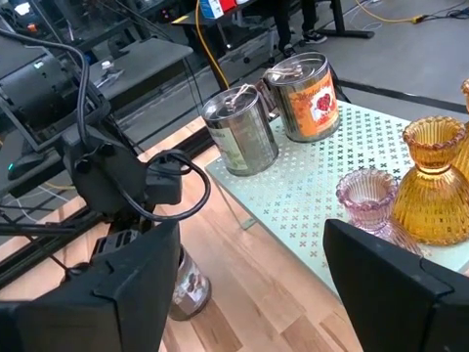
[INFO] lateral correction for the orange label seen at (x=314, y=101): Right.
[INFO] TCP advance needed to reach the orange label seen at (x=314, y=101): 29.3 cm.
